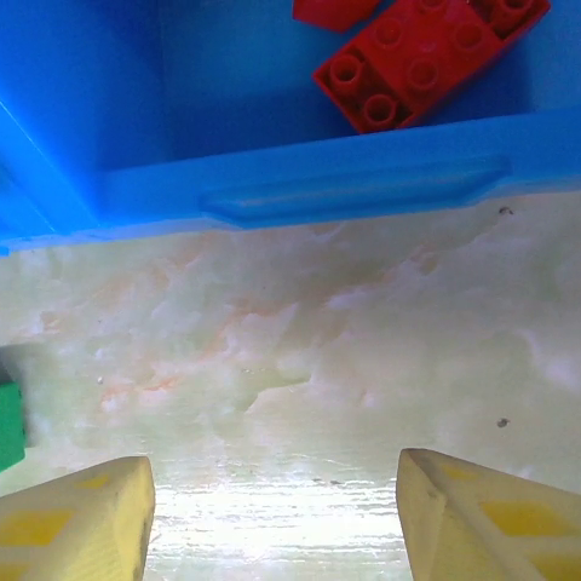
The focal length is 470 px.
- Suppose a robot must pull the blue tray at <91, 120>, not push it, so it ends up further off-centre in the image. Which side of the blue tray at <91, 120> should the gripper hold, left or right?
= left
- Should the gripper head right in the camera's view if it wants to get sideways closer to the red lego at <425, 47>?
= yes
